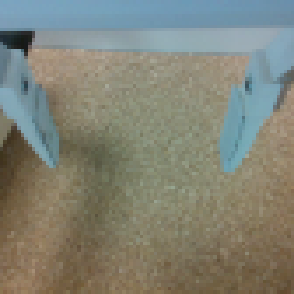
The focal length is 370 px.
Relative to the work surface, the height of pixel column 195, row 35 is 18 mm.
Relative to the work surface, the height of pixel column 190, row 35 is 18 mm.
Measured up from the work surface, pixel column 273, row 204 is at 0 mm.
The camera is 304 mm above the work surface.
